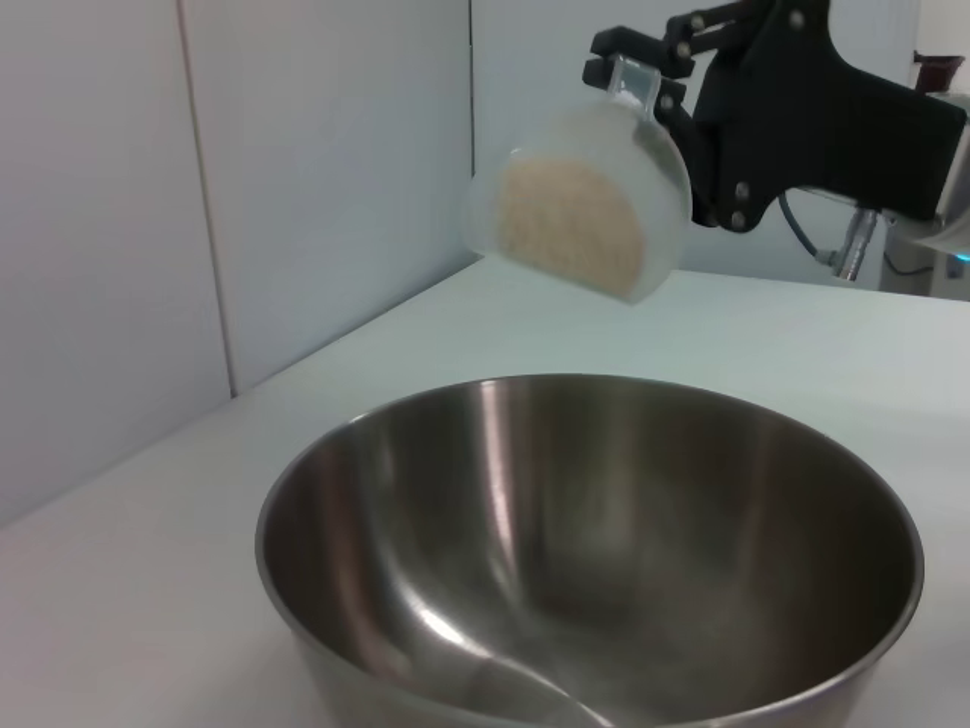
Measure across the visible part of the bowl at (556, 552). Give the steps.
Real size ≈ 20.4 cm
Opposite edges: (258, 552), (920, 552)
Apparent size = 920 - 258 = 662 px
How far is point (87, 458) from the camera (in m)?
0.517
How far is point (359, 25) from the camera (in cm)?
68.1
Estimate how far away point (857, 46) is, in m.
0.772
